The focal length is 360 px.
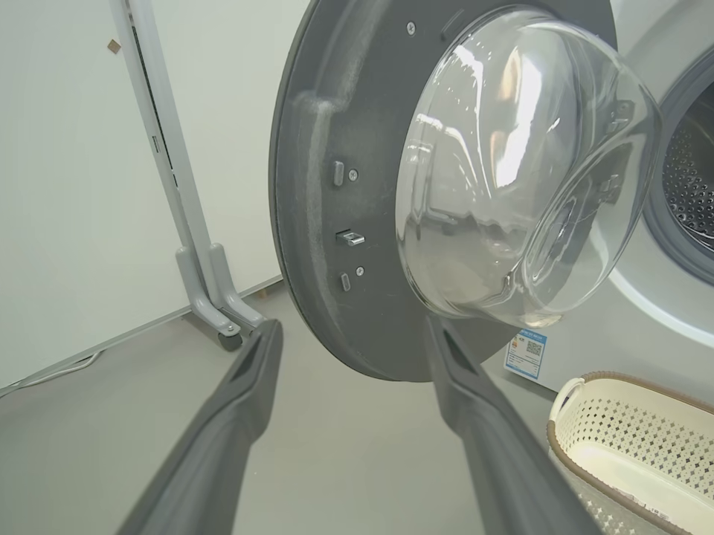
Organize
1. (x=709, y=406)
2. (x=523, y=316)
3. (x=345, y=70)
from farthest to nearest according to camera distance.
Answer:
1. (x=709, y=406)
2. (x=523, y=316)
3. (x=345, y=70)

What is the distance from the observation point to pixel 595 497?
426mm

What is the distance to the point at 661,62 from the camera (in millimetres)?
458

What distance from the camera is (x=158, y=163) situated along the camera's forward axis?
0.882m

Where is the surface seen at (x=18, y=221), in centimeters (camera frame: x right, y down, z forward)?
(-65.7, -9.0, 67.8)

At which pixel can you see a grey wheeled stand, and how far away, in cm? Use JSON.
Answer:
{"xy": [197, 283], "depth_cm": 97.7}

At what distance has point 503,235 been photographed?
309mm

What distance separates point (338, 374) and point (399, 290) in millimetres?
481

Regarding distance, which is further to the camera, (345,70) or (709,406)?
(709,406)

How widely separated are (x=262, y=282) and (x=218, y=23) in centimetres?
68.2

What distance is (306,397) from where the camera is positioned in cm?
71.9

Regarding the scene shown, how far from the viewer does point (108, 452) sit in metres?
0.623

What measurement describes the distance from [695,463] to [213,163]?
3.707ft

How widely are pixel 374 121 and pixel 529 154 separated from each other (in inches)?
5.16

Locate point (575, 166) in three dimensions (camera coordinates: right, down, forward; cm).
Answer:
(19.1, -8.8, 32.5)

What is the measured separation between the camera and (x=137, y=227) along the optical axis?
855 mm

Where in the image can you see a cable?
[62,374]

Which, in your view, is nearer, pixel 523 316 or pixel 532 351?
pixel 523 316

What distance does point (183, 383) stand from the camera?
766 millimetres
